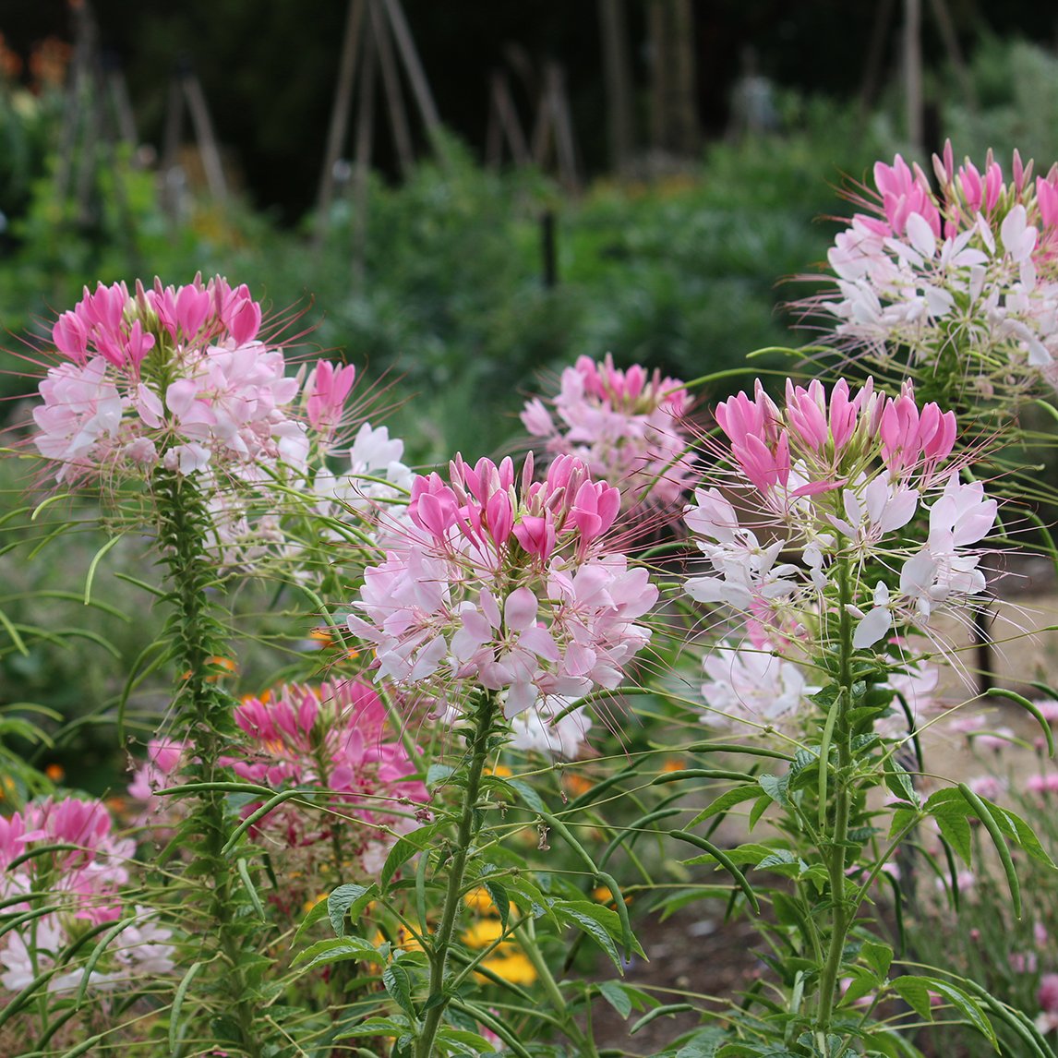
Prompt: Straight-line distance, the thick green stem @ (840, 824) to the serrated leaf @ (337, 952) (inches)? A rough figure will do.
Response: 10

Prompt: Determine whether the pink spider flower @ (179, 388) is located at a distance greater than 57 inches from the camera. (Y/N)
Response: N

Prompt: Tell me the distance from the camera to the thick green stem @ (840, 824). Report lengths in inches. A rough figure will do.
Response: 35

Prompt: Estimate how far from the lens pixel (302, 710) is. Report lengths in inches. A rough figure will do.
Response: 42

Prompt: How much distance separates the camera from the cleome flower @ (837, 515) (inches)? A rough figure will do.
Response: 34

